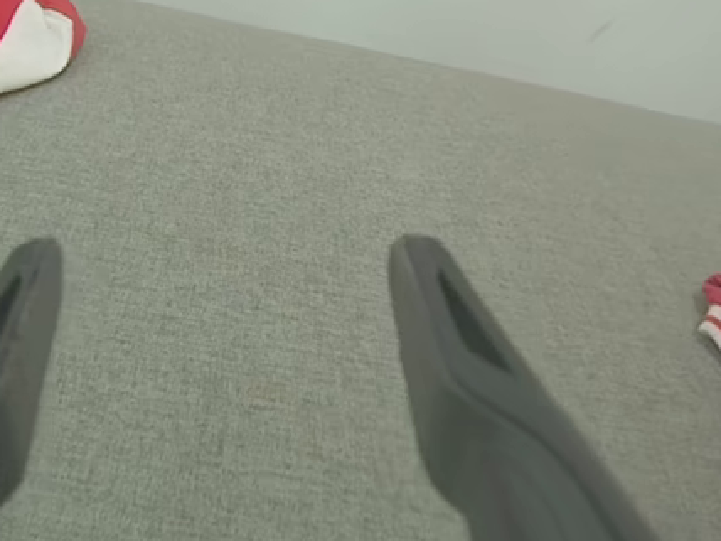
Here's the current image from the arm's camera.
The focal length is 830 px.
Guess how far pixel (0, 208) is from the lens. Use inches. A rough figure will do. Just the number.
10
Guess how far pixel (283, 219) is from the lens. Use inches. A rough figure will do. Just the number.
12
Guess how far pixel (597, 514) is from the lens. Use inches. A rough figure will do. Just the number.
3
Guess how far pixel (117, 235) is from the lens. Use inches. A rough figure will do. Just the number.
11
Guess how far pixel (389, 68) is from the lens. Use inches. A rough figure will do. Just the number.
19
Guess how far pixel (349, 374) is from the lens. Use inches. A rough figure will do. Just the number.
10
